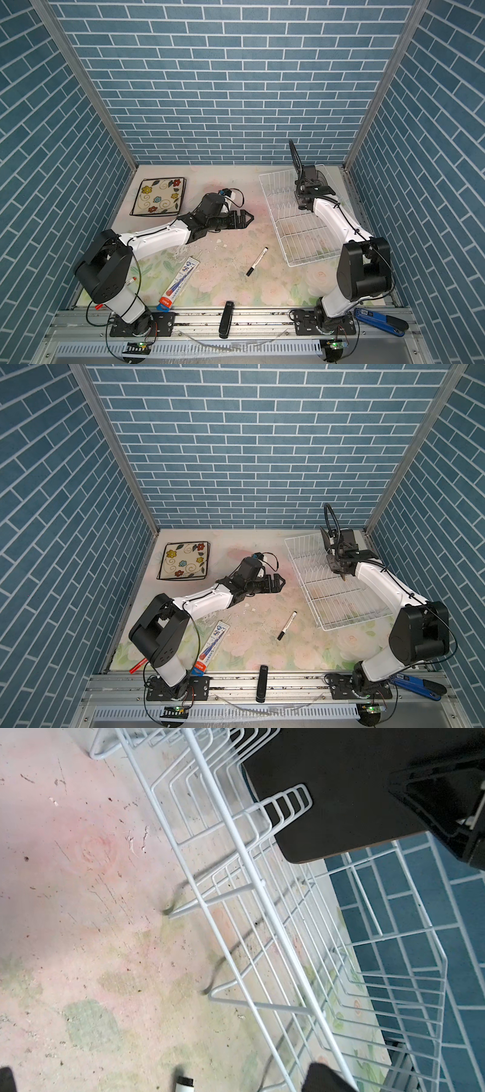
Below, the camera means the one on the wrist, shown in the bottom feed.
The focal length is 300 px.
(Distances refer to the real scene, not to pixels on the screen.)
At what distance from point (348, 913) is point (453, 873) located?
0.16 m

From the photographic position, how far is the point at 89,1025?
18.7 centimetres

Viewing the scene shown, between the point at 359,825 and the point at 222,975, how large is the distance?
0.604 ft

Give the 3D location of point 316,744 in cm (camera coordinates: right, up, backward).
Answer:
(6.2, 14.1, -29.7)

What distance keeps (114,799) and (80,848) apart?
61mm

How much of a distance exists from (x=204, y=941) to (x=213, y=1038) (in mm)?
83

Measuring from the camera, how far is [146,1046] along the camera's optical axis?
220 mm

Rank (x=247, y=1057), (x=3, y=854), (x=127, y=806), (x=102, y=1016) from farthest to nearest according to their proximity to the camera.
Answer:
(x=247, y=1057) → (x=127, y=806) → (x=102, y=1016) → (x=3, y=854)

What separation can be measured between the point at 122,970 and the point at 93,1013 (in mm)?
37

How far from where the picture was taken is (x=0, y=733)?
0.573 ft

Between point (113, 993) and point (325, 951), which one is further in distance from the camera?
point (325, 951)

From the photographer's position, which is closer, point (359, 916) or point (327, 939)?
point (327, 939)

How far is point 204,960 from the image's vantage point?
288 millimetres

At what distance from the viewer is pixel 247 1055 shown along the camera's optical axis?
308mm

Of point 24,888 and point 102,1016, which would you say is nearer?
point 24,888

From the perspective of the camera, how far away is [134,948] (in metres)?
0.23

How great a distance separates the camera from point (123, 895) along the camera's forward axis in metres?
0.23

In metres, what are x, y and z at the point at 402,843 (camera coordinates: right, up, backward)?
(0.244, 0.101, -0.570)

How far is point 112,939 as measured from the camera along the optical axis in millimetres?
215

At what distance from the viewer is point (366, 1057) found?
0.52 meters

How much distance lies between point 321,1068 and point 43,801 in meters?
0.23

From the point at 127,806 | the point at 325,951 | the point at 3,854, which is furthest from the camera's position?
the point at 325,951

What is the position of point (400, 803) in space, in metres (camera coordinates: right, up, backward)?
(0.114, 0.076, -0.268)
